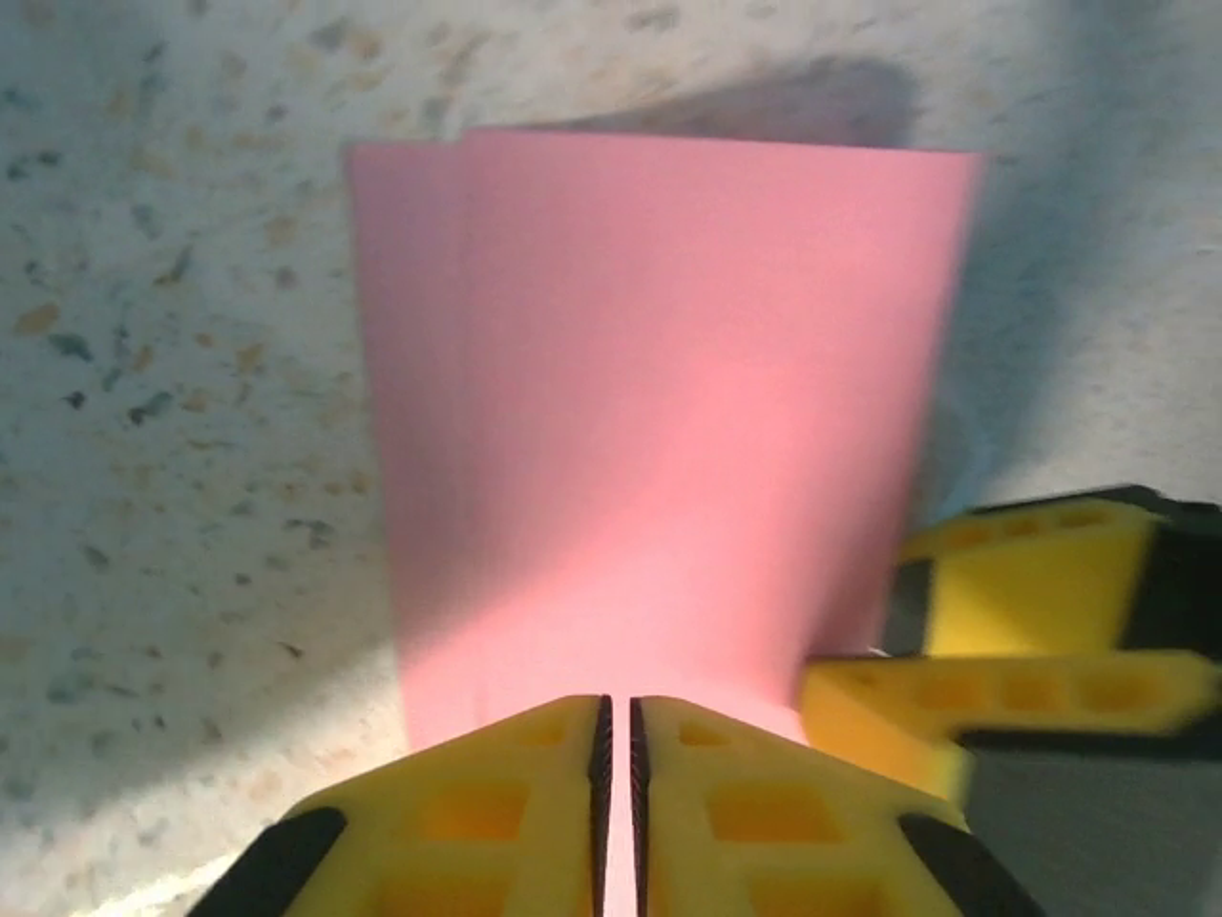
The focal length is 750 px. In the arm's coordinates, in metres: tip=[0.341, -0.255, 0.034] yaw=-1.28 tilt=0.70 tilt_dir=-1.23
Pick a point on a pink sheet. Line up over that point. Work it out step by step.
Pink sheet: pixel (652, 348)
Spot straight below the gripper: (518, 637)
Gap right in the picture ≈ 0.025 m
Gap up in the picture ≈ 0.039 m
Picture right, in the arm's axes = (cos(yaw), sin(yaw)) = (cos(-1.28), sin(-1.28)) = (0.287, -0.958)
Picture up, in the arm's axes = (-sin(yaw), cos(yaw)) = (0.958, 0.287)
Move = gap right × picture right + gap up × picture up = 0.025 × (0.287, -0.958) + 0.039 × (0.958, 0.287) = (0.045, -0.013) m
Goal = tip + move = (0.341, -0.255) + (0.045, -0.013) = (0.386, -0.268) m
Distance to move = √(0.045² + (-0.013)²) = 0.047 m
Lined up before moving (within 0.02 m)? 0.047 ≥ 0.02, so no
